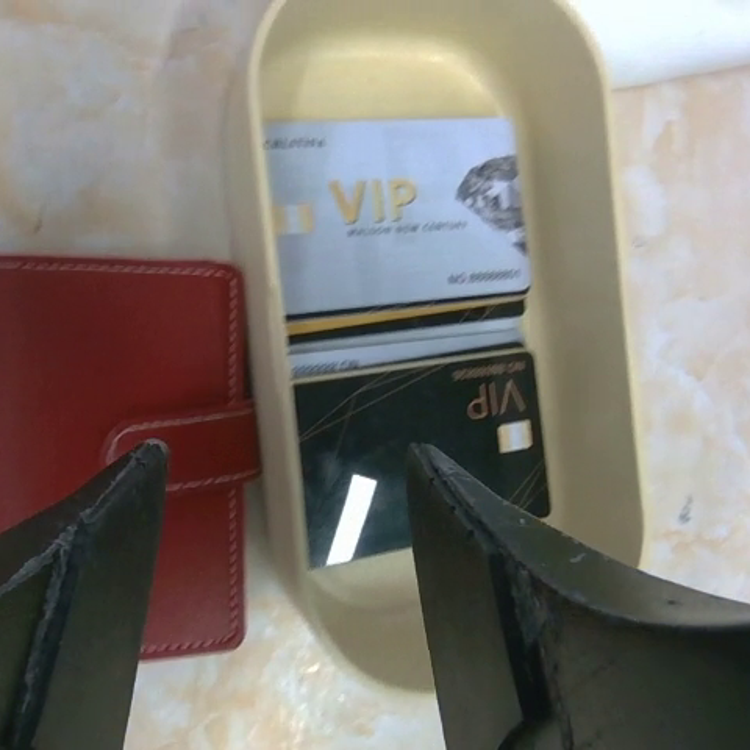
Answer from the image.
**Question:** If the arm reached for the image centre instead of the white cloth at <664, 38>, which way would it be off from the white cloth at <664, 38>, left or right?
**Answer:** Left

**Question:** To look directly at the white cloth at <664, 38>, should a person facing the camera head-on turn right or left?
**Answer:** Left

